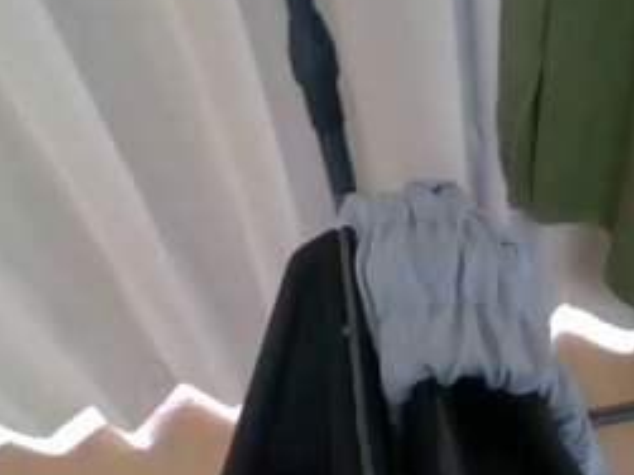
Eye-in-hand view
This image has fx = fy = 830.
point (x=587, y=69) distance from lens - 28.1 inches.
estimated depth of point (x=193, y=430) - 52.7 inches.
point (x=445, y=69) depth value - 32.5 inches.
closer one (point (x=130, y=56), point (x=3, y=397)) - Point (x=130, y=56).
